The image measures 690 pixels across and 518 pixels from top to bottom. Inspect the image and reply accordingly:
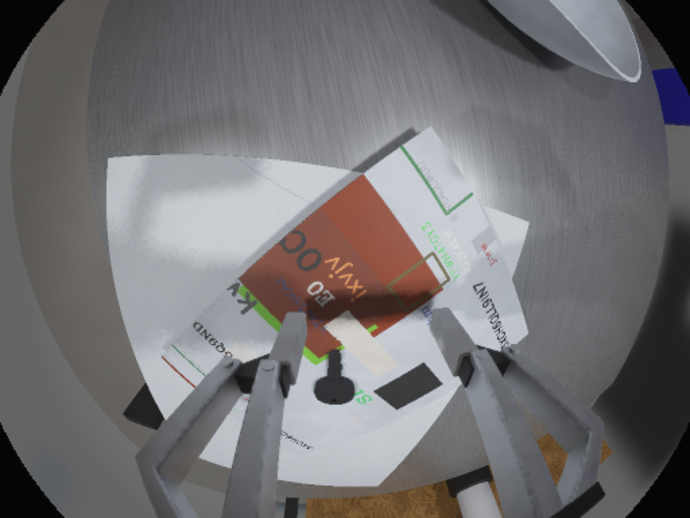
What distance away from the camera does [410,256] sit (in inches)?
4.28

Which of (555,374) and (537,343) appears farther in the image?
(555,374)

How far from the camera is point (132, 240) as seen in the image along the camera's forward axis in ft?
0.37

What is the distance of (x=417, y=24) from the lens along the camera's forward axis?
81 millimetres

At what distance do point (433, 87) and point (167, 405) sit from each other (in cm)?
34.3

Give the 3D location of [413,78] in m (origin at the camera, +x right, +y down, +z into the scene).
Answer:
(0.035, -0.091, 0.093)

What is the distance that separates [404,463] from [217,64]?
0.40m

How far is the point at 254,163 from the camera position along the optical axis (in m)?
0.10

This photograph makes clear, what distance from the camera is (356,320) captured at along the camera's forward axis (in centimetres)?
11.9

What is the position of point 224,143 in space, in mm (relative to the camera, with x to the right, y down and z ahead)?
(-62, -59, 101)

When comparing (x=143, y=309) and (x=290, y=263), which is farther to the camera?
(x=143, y=309)

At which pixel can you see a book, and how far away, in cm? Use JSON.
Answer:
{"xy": [367, 297], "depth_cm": 11.5}

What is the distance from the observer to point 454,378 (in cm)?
13.7

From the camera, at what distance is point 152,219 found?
11.0cm

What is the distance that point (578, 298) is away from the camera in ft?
0.46

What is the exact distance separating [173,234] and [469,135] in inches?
6.89

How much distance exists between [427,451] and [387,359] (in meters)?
0.19

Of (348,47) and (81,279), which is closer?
(348,47)

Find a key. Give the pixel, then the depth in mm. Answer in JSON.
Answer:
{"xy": [334, 383], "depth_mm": 128}
